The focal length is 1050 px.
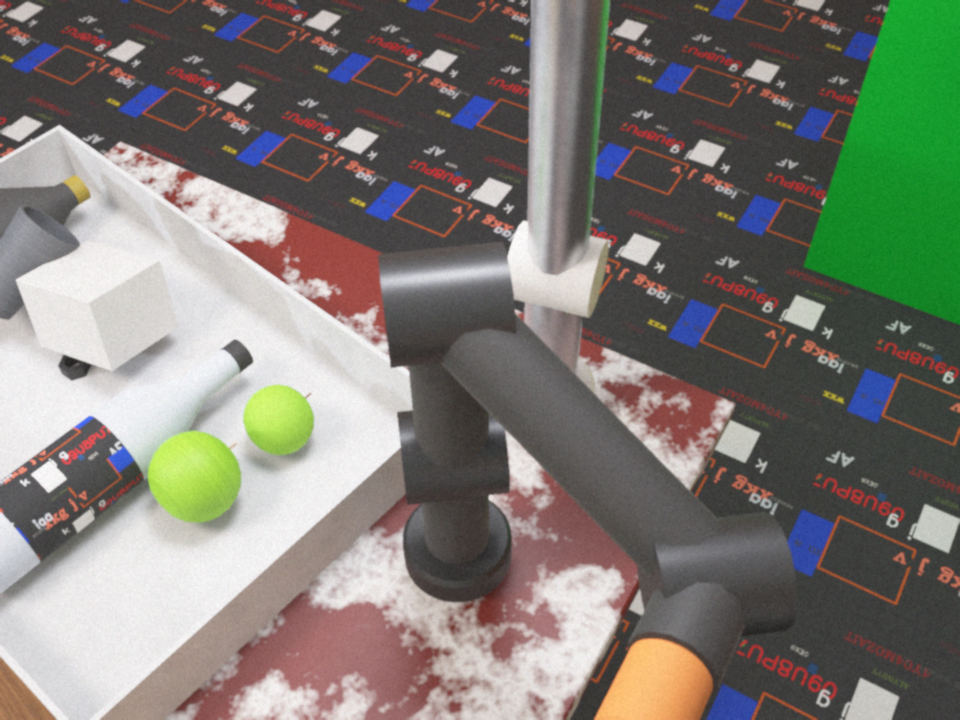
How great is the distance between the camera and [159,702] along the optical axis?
81.7 centimetres

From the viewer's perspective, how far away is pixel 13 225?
102.8 cm

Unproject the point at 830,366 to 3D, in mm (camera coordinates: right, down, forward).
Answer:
(613, 11, 1839)

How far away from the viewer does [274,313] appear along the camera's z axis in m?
1.086

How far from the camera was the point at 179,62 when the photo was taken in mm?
2424

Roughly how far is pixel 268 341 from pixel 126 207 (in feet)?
0.866

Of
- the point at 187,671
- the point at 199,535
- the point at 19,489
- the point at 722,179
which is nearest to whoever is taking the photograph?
the point at 187,671

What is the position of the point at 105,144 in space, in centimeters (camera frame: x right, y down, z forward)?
(-79.7, -45.9, 224.0)

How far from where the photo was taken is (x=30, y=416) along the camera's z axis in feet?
3.361

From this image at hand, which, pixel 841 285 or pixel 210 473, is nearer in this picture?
pixel 210 473

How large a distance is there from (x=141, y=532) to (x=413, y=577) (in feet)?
0.826

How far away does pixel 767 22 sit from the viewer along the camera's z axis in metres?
2.503

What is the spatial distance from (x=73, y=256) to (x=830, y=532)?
117.3 cm

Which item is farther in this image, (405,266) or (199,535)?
(199,535)

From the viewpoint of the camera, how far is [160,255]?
1163mm

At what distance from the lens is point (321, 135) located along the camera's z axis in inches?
88.67

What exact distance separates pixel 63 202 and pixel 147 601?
0.478 meters

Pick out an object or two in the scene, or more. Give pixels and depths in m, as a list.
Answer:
- box [99, 304]: 0.974 m
